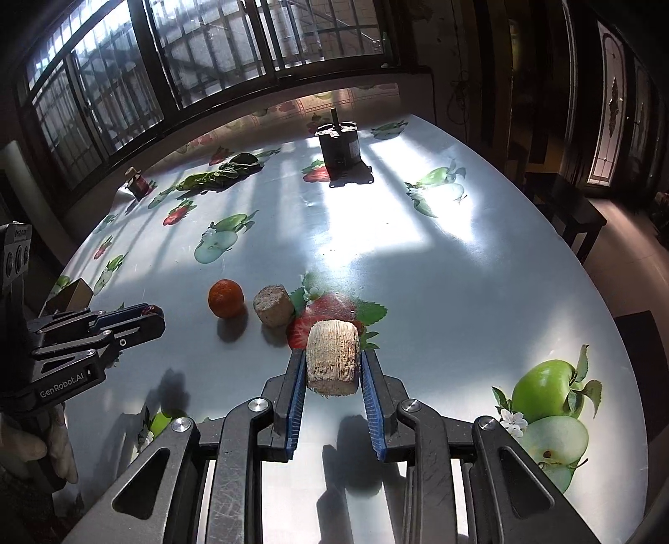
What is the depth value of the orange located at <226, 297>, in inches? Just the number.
8
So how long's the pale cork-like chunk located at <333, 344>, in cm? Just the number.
3
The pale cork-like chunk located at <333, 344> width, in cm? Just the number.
2
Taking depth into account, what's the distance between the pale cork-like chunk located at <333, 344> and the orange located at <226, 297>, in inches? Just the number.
5
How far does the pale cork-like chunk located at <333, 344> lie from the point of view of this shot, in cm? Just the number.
11
